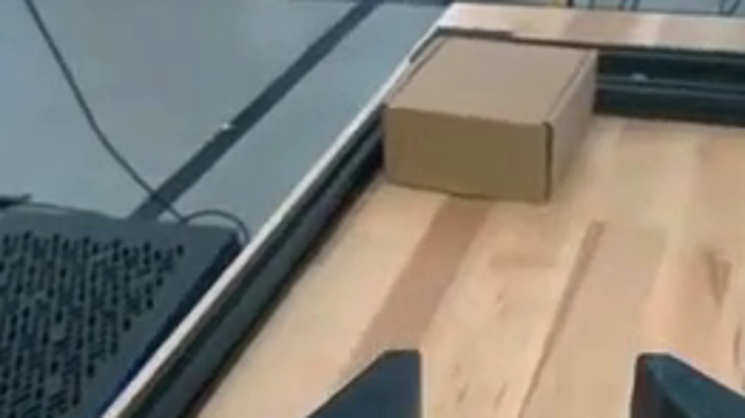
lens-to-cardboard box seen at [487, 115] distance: 526 mm
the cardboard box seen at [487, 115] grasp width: 119 mm
